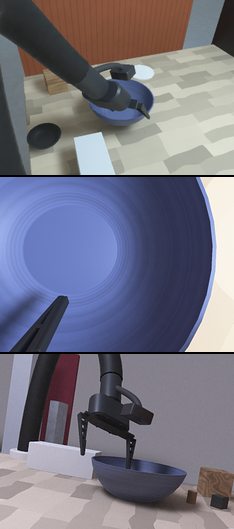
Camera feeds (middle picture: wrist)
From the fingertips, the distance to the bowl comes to 6 centimetres.
